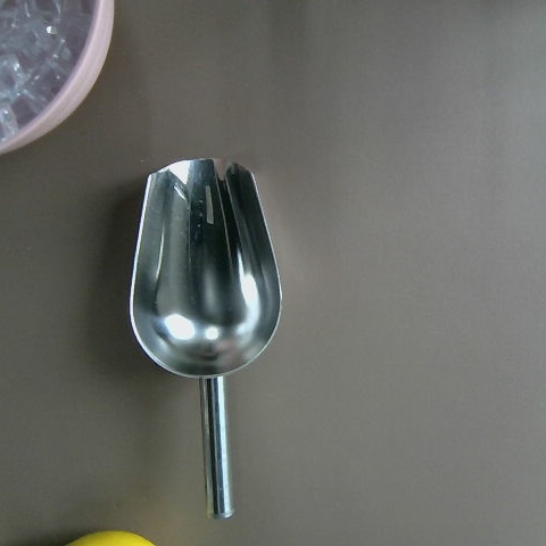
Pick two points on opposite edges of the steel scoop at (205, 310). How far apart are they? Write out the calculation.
Physical size ≈ 20.9 cm
Edge pixels: (205, 159), (205, 469)
Size in the image = 469 − 159 = 310 px
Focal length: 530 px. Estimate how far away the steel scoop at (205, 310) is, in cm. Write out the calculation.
Distance = focal length × physical size ÷ size in the image = 530 × 20.9 ÷ 310 = 35.7 cm
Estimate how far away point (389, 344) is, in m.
0.402
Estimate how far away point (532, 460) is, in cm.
42.4
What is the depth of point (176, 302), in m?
0.361
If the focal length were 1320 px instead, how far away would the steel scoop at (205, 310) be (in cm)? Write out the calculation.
Distance = focal length × physical size ÷ size in the image = 1320 × 20.9 ÷ 310 = 89.0 cm
